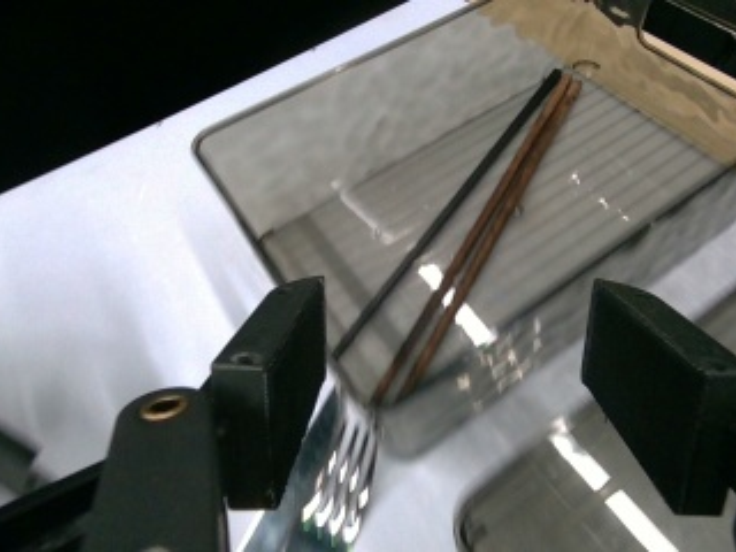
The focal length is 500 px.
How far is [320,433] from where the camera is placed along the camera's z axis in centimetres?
22.1

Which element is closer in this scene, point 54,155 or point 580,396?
point 580,396

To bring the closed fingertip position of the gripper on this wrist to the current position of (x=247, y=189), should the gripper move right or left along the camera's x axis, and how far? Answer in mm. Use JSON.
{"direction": "left", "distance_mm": 79}

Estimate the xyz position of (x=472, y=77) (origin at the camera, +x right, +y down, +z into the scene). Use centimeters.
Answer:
(6.2, -11.7, 29.0)

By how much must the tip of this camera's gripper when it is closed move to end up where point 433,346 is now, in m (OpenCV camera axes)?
(0.014, 0.027, 0.126)

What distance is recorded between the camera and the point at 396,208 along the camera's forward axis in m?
0.28

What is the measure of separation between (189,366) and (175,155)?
6.26 inches

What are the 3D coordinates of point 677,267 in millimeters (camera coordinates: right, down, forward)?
(154, -4, 236)

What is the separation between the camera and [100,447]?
0.24m

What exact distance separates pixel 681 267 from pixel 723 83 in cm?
10.9

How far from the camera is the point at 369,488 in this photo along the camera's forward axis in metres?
0.20

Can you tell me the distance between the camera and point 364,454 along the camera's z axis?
0.21 metres

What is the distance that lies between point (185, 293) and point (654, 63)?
303 millimetres

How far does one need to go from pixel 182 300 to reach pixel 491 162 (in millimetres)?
190

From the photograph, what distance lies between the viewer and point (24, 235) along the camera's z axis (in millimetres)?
324

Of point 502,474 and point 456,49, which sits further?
point 456,49

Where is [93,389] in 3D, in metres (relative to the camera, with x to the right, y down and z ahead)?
(-0.135, 0.056, 0.257)

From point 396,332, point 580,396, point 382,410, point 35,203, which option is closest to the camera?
point 382,410

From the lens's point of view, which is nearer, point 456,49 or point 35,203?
point 456,49

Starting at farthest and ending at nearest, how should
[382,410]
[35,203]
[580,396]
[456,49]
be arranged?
[35,203] > [456,49] > [580,396] > [382,410]

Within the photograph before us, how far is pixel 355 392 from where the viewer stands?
0.16 m

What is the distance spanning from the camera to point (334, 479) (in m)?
0.21

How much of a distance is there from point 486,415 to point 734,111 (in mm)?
215

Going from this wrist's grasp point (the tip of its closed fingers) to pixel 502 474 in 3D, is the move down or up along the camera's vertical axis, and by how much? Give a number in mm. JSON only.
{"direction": "down", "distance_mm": 75}

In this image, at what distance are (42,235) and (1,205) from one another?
0.05 m

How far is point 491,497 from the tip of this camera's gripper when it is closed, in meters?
0.12

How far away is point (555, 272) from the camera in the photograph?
0.811 ft
